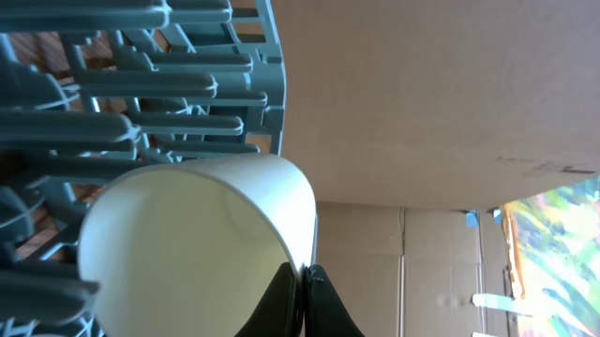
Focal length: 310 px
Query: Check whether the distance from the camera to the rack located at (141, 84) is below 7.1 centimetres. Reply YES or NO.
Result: NO
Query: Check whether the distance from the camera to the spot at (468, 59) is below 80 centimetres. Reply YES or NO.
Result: YES
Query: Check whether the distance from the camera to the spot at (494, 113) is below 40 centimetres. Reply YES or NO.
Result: NO
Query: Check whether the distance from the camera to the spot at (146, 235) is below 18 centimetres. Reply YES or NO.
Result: YES
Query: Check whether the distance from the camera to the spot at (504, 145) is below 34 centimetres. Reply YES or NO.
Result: NO
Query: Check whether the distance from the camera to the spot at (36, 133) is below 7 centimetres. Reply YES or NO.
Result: NO
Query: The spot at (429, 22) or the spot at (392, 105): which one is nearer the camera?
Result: The spot at (429, 22)
